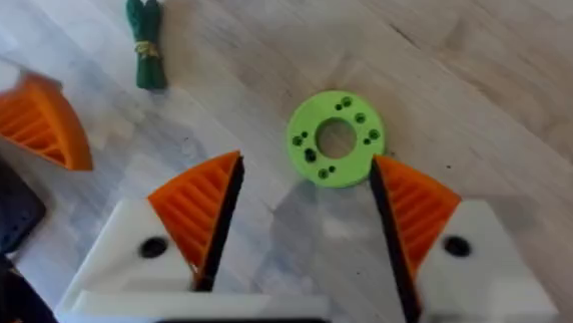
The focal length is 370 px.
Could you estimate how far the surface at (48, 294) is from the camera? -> I'd say 39.1cm.
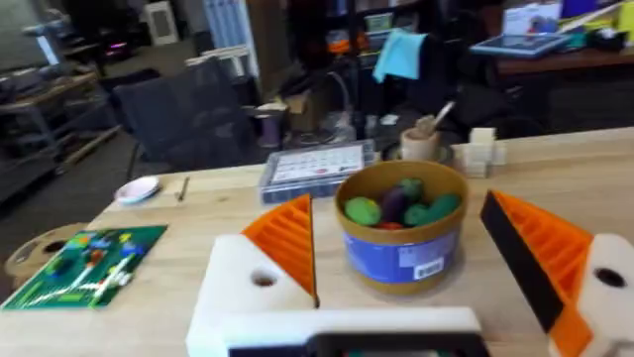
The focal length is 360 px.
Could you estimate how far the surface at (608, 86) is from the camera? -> I'd say 277.0cm.
